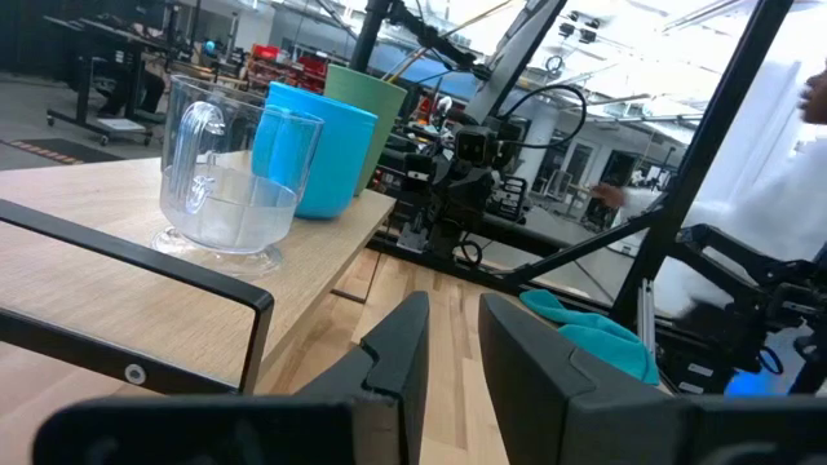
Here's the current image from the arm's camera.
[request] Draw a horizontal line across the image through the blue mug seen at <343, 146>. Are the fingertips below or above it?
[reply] below
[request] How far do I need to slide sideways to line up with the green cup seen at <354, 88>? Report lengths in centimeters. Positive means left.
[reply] +7.2
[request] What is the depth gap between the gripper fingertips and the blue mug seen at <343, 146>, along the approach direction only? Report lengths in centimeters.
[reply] 21.9
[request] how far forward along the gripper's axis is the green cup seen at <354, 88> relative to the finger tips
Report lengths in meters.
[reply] 0.330
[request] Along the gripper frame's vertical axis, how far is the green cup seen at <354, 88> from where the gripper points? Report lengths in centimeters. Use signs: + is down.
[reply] -5.2
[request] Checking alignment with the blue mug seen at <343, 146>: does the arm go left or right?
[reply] left
